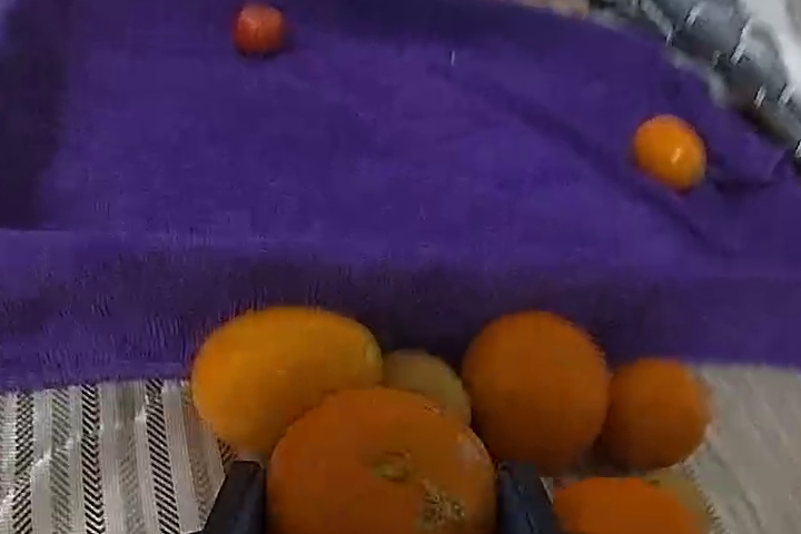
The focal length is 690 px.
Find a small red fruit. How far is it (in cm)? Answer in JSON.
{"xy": [259, 28], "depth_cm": 26.4}
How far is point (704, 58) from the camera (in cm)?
40.7
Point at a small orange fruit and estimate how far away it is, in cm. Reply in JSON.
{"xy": [383, 490], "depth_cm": 10.4}
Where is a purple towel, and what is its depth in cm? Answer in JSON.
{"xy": [117, 184], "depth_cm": 19.5}
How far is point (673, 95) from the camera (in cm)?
33.1
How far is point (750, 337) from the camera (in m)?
0.218
